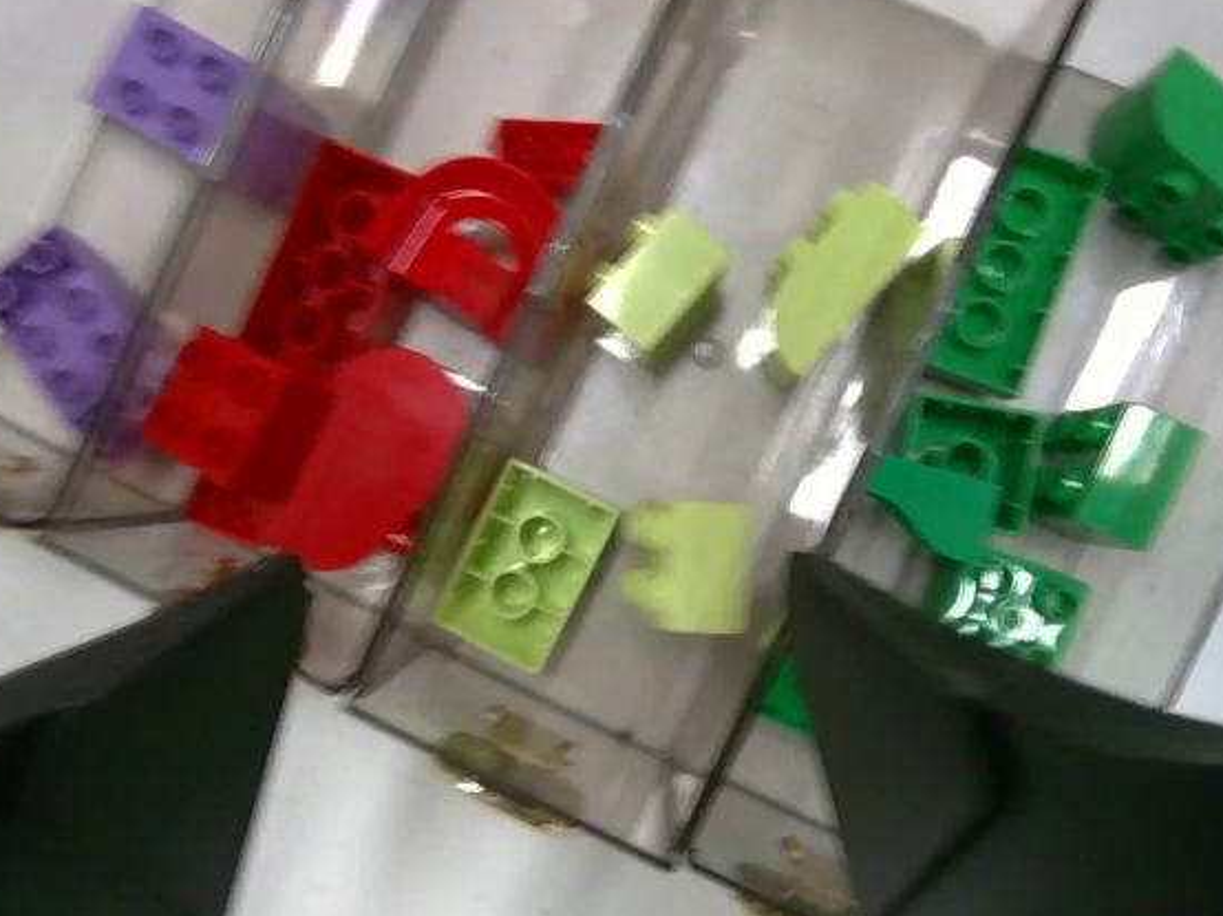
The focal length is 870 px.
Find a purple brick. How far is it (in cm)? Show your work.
Position in the image: (173, 84)
Edges: (146, 135), (201, 36)
Span in pixels = √((201 − 146)² + (135 − 36)²) = 113 px
Real span ≈ 3.1 cm
Depth = focal length × real span ÷ span in pixels = 870 × 3.1 ÷ 113 = 23.9 cm
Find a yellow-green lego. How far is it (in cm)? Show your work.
Position in the image: (828, 272)
Edges: (776, 337), (895, 198)
Span in pixels = √((895 − 776)² + (337 − 198)²) = 183 px
Real span ≈ 4.4 cm
Depth = focal length × real span ÷ span in pixels = 870 × 4.4 ÷ 183 = 20.9 cm
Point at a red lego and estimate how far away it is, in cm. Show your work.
Position in the image: (230, 411)
Edges: (166, 381), (305, 454)
Span in pixels = √((305 − 166)² + (454 − 381)²) = 157 px
Real span ≈ 3.7 cm
Depth = focal length × real span ÷ span in pixels = 870 × 3.7 ÷ 157 = 20.5 cm
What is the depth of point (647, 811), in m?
0.20
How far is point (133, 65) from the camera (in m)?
0.23
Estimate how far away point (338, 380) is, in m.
0.21
